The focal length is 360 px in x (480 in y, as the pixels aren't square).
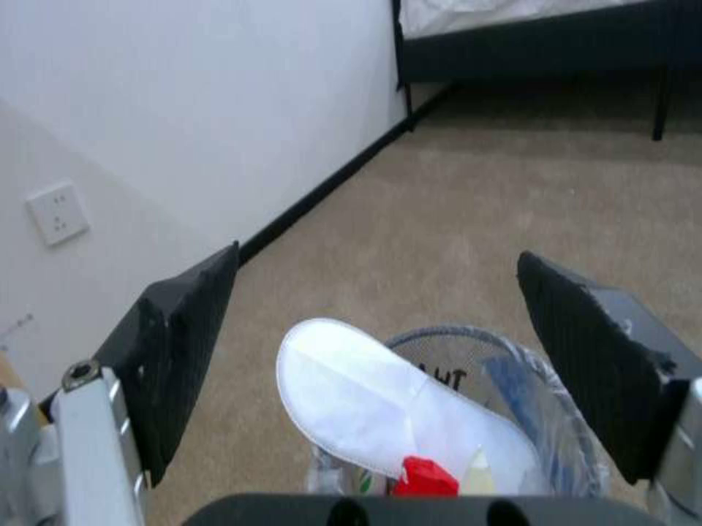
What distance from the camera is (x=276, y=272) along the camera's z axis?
3.669ft

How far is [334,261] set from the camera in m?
1.10

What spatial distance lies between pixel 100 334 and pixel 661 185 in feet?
5.00

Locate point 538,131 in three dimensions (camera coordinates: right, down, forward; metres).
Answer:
(0.764, -0.399, 1.431)

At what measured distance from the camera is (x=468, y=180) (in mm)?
1279

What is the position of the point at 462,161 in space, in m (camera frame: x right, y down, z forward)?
(0.445, -0.301, 1.404)

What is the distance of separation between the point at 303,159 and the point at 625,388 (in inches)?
51.45

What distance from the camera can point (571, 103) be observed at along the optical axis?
1.56 meters

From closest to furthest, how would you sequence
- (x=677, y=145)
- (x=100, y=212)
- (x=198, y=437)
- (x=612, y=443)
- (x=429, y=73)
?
(x=612, y=443) < (x=198, y=437) < (x=100, y=212) < (x=677, y=145) < (x=429, y=73)

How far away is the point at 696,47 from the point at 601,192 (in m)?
0.43

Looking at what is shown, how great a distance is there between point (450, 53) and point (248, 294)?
1152mm

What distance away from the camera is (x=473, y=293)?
0.85 metres

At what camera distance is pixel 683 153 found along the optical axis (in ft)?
3.46

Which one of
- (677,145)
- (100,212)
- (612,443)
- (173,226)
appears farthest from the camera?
(677,145)

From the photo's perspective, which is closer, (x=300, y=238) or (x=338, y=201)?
(x=300, y=238)

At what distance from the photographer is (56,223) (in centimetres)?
79.9

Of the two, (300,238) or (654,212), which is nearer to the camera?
(654,212)

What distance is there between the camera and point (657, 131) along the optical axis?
3.792 ft

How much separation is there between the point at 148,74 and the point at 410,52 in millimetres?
1158

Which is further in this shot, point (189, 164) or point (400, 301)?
point (189, 164)

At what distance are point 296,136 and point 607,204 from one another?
98.6 cm

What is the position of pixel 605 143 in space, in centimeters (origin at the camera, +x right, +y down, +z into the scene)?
(88.5, -31.0, 122.2)

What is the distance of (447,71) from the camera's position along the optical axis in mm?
1569
